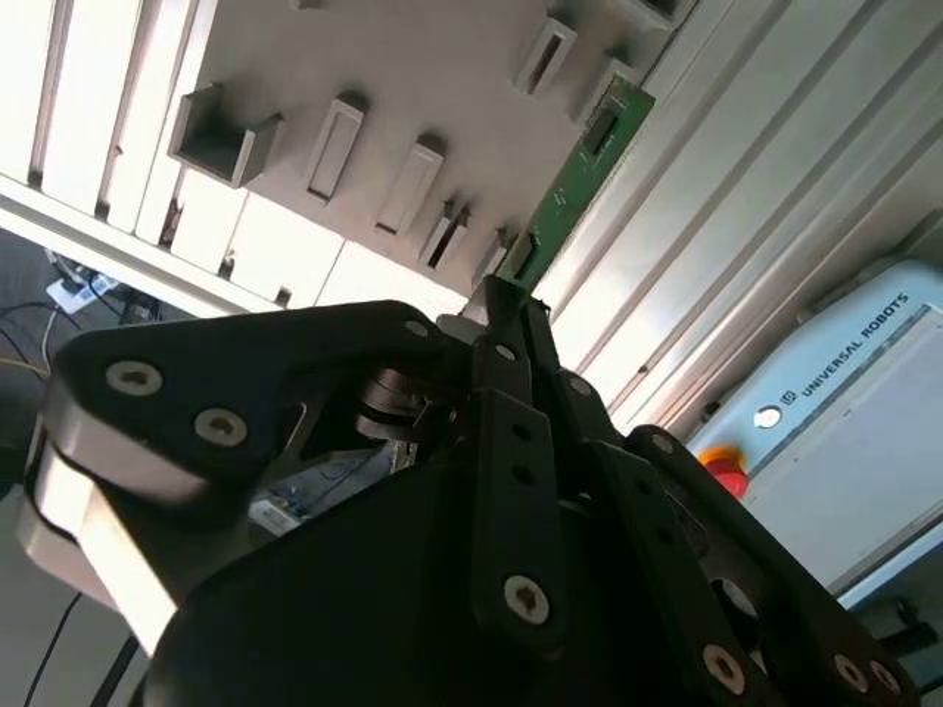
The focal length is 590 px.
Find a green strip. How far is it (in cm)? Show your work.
Location: (624, 109)
Edge pixels: (516, 282), (636, 88)
Span in pixels = √((636 − 516)² + (282 − 88)²) = 228 px
Real span ≈ 6.0 cm
Distance from the camera = focal length × real span ÷ span in pixels = 590 × 6.0 ÷ 228 = 15.5 cm
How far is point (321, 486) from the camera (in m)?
1.577
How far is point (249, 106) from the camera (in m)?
0.317
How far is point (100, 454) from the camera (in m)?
0.069
